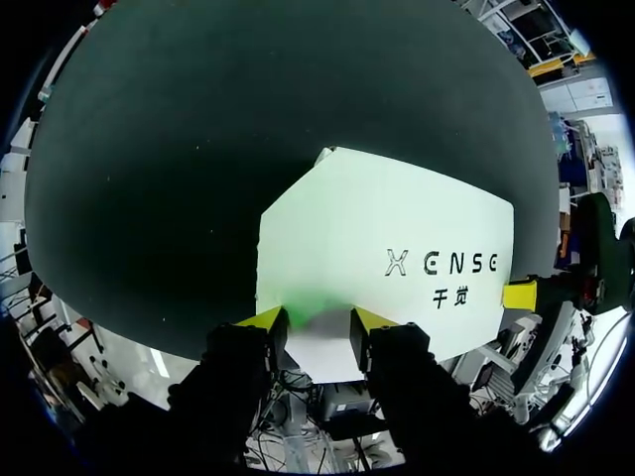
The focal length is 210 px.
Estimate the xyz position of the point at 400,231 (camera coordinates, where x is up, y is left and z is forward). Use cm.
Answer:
(0.1, -4.6, 11.2)

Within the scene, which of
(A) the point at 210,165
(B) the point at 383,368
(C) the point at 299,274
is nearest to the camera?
(B) the point at 383,368

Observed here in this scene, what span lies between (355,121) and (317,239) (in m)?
0.104

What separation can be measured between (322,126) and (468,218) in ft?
0.416

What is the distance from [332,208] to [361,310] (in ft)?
0.174

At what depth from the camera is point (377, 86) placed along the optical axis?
0.146 meters

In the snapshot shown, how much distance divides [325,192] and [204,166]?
94 mm

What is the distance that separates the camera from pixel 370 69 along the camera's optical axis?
143 mm

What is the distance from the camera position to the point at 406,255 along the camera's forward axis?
113 millimetres

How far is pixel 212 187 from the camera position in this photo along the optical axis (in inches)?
5.22

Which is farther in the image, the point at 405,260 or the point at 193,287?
the point at 193,287

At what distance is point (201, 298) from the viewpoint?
0.453 ft

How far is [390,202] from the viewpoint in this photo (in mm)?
110

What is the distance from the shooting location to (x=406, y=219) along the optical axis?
11.2 cm

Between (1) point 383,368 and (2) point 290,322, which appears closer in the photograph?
(1) point 383,368

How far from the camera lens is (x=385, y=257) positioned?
11.0cm

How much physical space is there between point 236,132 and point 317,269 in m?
0.112

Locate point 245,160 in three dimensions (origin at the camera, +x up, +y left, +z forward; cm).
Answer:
(5.1, 5.2, 13.5)

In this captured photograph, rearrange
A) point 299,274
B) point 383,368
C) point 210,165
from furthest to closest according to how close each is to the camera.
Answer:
1. point 210,165
2. point 299,274
3. point 383,368

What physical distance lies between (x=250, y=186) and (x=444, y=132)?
186mm

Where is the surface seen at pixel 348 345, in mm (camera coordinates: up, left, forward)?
(-65, -17, 108)

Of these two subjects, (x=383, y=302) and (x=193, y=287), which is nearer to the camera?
(x=383, y=302)

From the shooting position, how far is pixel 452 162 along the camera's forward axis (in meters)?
0.167
